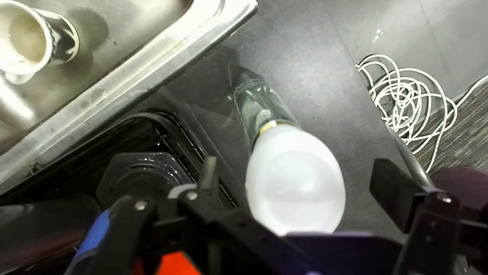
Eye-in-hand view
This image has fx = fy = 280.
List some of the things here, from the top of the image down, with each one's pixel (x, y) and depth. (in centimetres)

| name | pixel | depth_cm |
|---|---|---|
| white mug | [32, 40] | 39.7 |
| metal sink | [129, 48] | 41.6 |
| clear glass bottle | [259, 108] | 19.1 |
| white cable | [409, 116] | 134.2 |
| black dish rack | [81, 170] | 31.1 |

